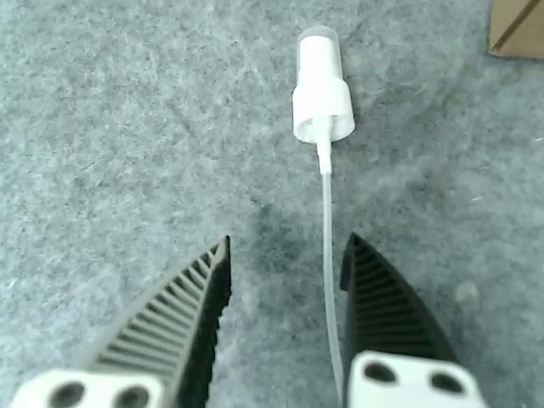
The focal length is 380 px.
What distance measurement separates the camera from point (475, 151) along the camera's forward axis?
6.01 inches

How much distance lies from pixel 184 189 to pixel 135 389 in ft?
0.33

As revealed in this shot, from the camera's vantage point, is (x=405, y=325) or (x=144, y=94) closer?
(x=405, y=325)

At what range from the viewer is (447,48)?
0.16 metres

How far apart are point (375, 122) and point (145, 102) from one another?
0.10m

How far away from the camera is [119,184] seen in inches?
6.59

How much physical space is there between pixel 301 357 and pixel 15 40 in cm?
20.0

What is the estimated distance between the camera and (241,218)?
15.8 cm

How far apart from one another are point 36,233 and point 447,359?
0.17 metres

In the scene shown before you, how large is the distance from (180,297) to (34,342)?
10.0 centimetres

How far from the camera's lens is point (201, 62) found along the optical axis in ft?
0.57

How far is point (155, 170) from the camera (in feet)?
0.55

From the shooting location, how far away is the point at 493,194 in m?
0.15

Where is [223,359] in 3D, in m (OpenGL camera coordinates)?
(-0.019, -0.059, -0.150)

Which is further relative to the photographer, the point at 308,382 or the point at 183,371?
the point at 308,382

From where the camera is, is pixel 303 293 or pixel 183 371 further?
pixel 303 293

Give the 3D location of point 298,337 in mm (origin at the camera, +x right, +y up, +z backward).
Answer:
(10, -50, -148)

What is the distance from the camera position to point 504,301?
14.2cm

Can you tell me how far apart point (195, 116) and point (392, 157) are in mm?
86

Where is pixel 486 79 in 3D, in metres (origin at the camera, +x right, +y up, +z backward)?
(0.088, 0.053, -0.157)

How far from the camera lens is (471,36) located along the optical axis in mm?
162
